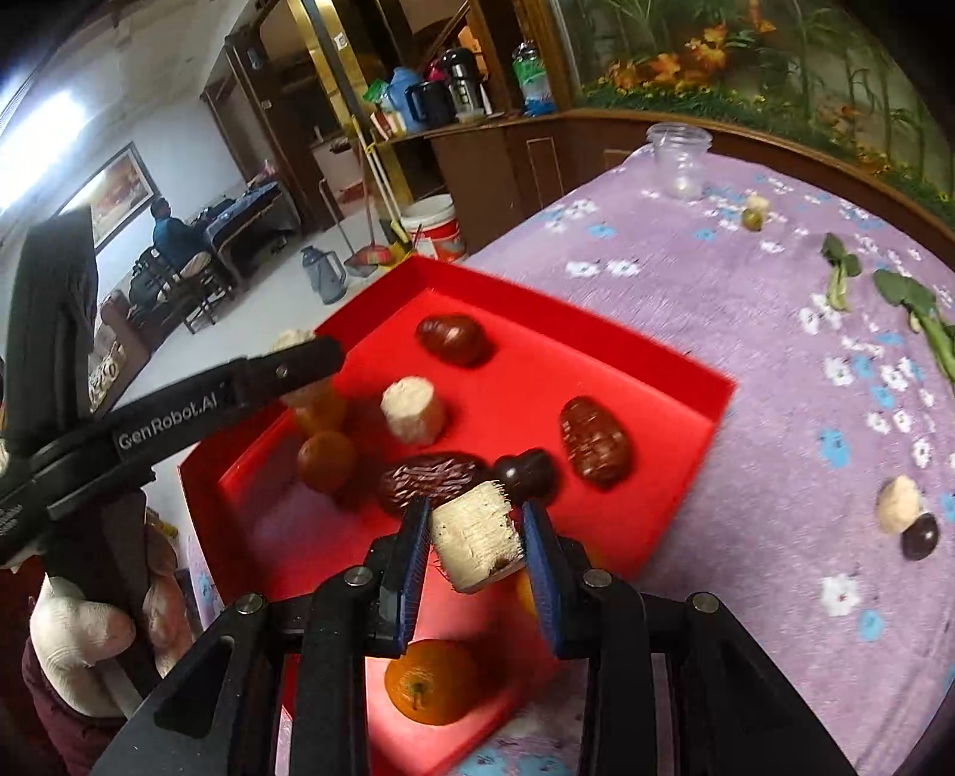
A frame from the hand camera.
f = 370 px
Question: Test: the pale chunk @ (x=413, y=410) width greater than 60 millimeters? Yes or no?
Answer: No.

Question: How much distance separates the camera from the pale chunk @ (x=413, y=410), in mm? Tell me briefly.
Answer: The pale chunk @ (x=413, y=410) sits 170 millimeters from the camera.

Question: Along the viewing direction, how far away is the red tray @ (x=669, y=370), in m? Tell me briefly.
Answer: The estimated depth of the red tray @ (x=669, y=370) from the camera is 0.162 meters.

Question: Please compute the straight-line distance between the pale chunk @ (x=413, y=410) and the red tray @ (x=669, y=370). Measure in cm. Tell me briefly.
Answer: The distance of the pale chunk @ (x=413, y=410) from the red tray @ (x=669, y=370) is about 12.7 centimeters.

